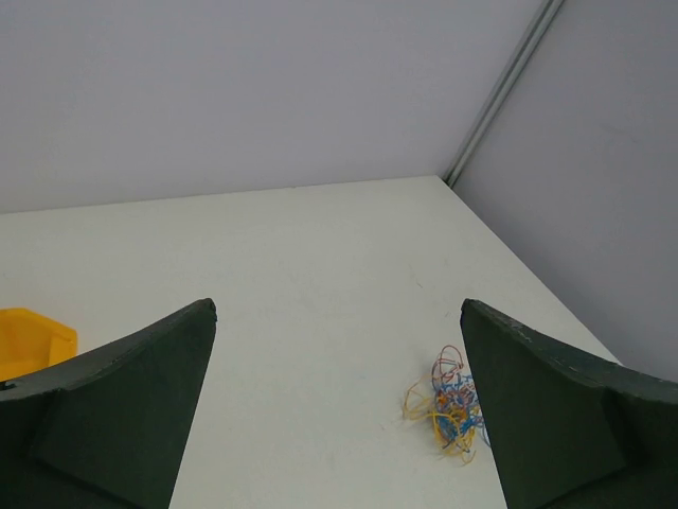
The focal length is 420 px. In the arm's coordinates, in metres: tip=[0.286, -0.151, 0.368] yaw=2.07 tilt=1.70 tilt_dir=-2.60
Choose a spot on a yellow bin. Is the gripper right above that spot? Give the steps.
Yellow bin: pixel (36, 341)
Going straight down, the gripper lands: below the image
Gap right in the image ≈ -0.224 m
Gap up in the image ≈ 0.157 m
Image right, in the arm's axes = (cos(yaw), sin(yaw)) = (cos(2.07), sin(2.07)) = (-0.479, 0.878)
Image up, in the arm's axes = (-sin(yaw), cos(yaw)) = (-0.878, -0.479)
Move = gap right * image right + gap up * image up = -0.224 * (-0.479, 0.878) + 0.157 * (-0.878, -0.479) = (-0.031, -0.272) m
Goal = tip + move = (0.286, -0.151) + (-0.031, -0.272) = (0.255, -0.423) m
Distance to move = sqrt((-0.031)^2 + (-0.272)^2) = 0.274 m
Lined up (within 0.02 m)? 0.274 >= 0.02, so no
